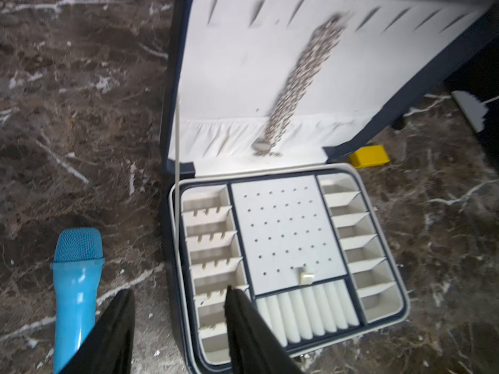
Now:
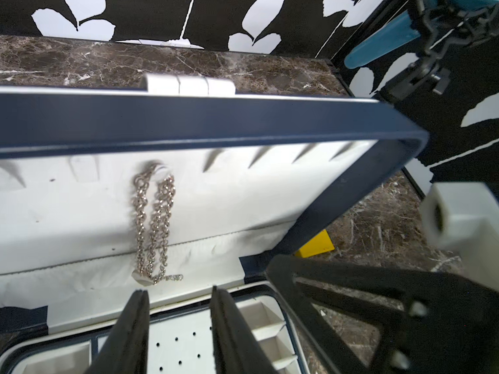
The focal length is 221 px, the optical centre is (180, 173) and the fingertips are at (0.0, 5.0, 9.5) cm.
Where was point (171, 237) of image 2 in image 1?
[299, 103]
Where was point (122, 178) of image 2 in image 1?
[310, 28]
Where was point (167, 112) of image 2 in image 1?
out of view
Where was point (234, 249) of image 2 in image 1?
[325, 132]
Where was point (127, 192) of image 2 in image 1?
[302, 46]
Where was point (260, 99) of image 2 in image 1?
out of view
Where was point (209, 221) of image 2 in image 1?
[328, 93]
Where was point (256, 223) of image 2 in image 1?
[353, 103]
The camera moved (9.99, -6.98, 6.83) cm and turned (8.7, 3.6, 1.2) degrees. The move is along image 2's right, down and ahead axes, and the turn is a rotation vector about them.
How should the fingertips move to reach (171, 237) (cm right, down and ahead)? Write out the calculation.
Match in image 1: (299, 103)
Lens distortion: small
With the camera's turn undone = (299, 103) rotated by (-8.7, -3.6, -1.2) degrees = (277, 138)
Shift in x = 277 − 171 = 106 px
Pixels from centre = 277 − 180 = 97 px
Depth = (focal length × move right − pixels from centre × move ahead) / shift = (221 × 9.99 − 97 × 6.83) / 106 = (2207.79 − 662.51) / 106 = 1545.28 / 106 = 14.6 cm
Right of the camera ≈ -0.6 cm
Down from the camera ≈ 4.0 cm
Offset = (right, down, depth) − fingertips = (-0.6, 4.0, 14.6) − (0.0, 5.0, 9.5) = (-0.6, -1.0, 5.1) cm
Between the fingers? no
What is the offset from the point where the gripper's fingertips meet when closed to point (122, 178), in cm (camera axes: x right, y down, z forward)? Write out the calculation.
Match in image 1: (310, 28)
Lens distortion: small
With the camera's turn undone = (310, 28) rotated by (-8.7, -3.6, -1.2) degrees = (280, 73)
Shift in x = 280 − 122 = 158 px
Pixels from centre = 280 − 180 = 100 px
Depth = (focal length × move right − pixels from centre × move ahead) / shift = (221 × 9.99 − 100 × 6.83) / 158 = (2207.79 − 683) / 158 = 1524.79 / 158 = 9.7 cm
Right of the camera = (x − centre x) × depth / focal length = (122 − 180) × 9.7 / 221 = -2.5 cm
Down from the camera = (y − centre y) × depth / focal length = (178 − 173) × 9.7 / 221 = 0.2 cm
Offset = (right, down, depth) − fingertips = (-2.5, 0.2, 9.7) − (0.0, 5.0, 9.5) = (-2.5, -4.8, 0.2) cm
Between the fingers? no
